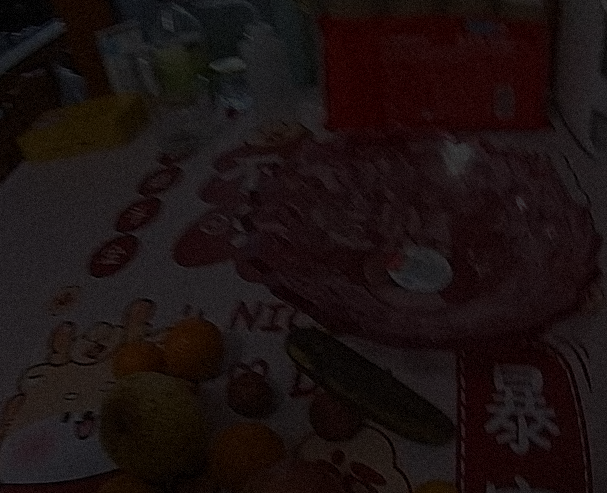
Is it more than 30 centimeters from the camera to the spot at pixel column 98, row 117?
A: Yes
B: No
A: Yes

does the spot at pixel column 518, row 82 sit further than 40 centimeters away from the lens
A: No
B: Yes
B: Yes

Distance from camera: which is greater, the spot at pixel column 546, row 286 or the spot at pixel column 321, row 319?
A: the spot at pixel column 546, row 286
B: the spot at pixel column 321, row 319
A: the spot at pixel column 546, row 286

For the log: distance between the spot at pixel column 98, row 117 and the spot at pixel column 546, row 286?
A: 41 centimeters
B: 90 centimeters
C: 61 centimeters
C: 61 centimeters

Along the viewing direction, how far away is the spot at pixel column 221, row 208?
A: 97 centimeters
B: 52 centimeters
B: 52 centimeters

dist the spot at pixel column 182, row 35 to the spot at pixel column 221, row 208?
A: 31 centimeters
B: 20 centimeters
A: 31 centimeters

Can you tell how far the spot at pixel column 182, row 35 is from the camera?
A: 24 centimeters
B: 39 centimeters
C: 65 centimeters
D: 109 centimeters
C: 65 centimeters

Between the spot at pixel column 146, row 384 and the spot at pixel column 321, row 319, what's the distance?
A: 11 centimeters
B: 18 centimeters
A: 11 centimeters

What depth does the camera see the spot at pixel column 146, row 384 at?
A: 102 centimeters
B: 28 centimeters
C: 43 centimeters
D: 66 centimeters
B: 28 centimeters

